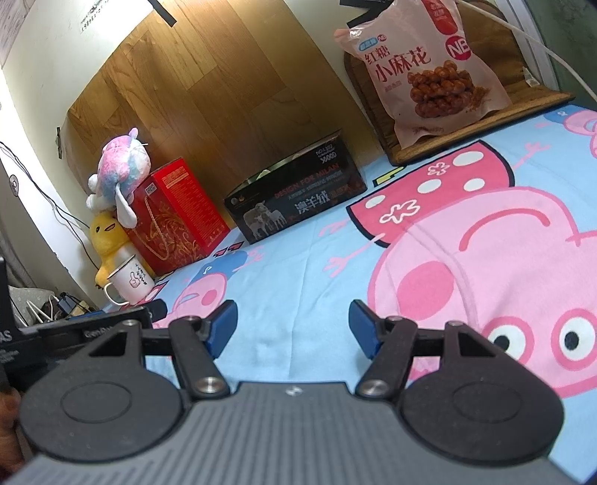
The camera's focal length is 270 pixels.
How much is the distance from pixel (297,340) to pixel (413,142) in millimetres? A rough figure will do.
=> 372 mm.
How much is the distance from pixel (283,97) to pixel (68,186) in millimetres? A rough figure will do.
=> 753 mm.
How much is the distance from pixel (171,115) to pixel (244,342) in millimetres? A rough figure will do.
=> 521 mm.
